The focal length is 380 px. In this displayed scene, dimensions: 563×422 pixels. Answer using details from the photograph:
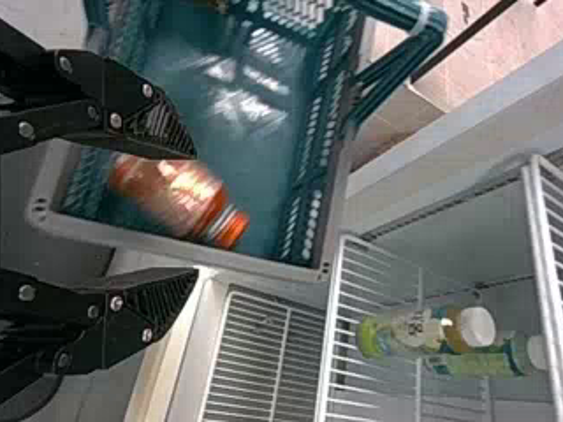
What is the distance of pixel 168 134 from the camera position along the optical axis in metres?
0.167

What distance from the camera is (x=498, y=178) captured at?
0.388 metres

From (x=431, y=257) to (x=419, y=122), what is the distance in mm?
937

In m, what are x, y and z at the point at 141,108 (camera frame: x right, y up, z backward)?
(-0.052, 0.039, -0.150)

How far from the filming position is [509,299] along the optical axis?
612 mm

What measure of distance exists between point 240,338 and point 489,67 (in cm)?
157.1

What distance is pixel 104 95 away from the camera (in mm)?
131

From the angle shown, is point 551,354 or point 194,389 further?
point 194,389

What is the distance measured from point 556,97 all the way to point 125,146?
0.318 metres

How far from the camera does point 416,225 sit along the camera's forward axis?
0.509 meters

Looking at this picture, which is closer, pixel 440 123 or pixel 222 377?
pixel 440 123

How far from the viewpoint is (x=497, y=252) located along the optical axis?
0.535m

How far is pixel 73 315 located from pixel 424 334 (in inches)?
15.28

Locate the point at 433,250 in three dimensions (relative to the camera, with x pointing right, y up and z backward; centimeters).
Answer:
(23.4, -6.1, -56.7)

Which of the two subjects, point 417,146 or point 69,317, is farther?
point 417,146

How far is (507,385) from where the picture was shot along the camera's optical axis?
0.588 meters

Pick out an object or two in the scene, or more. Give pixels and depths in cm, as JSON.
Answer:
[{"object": "basket", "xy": [266, 266], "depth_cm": 26.2}]

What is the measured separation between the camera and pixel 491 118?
0.320 metres
